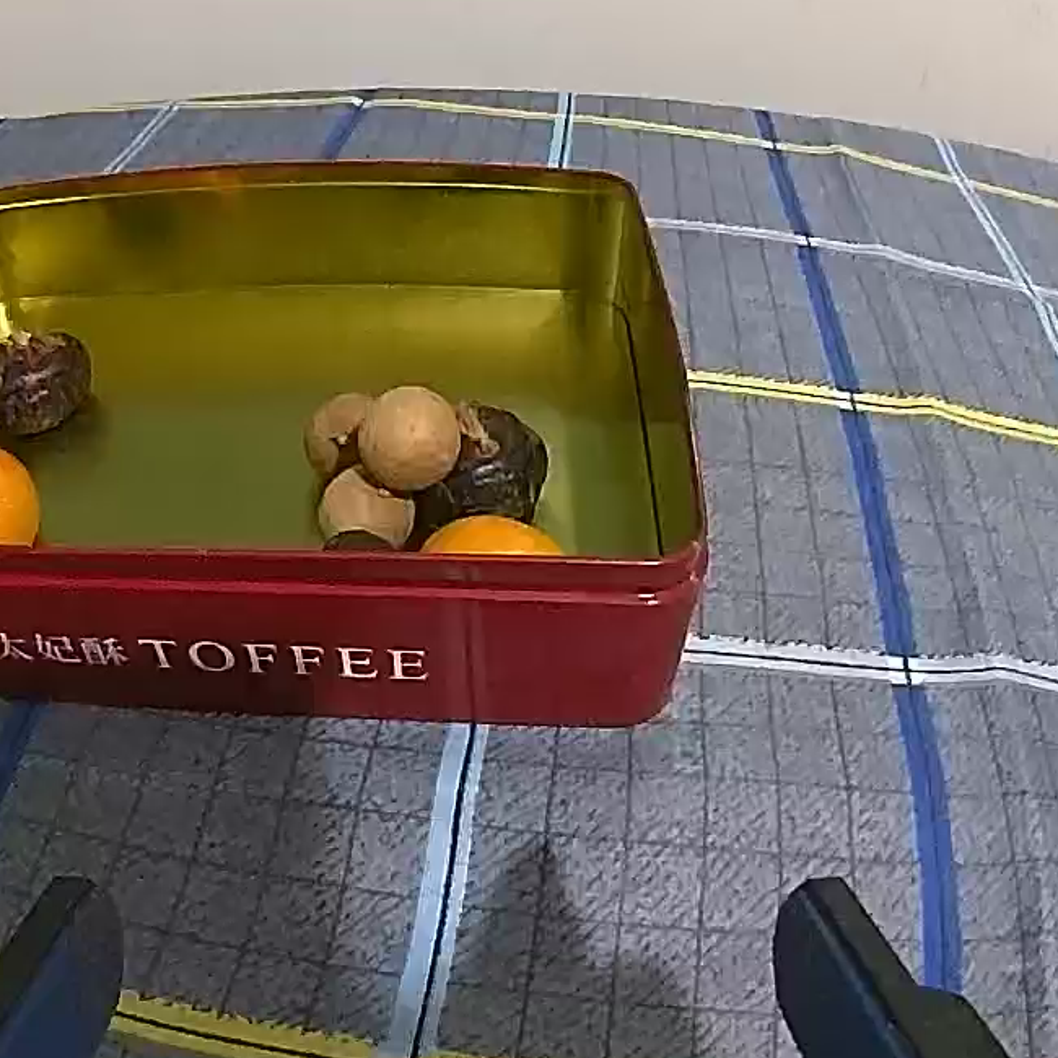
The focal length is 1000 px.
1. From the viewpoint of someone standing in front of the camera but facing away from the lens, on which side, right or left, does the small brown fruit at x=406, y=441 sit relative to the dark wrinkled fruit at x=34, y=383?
right
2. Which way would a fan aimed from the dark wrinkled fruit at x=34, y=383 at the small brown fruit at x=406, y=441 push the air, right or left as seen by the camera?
right
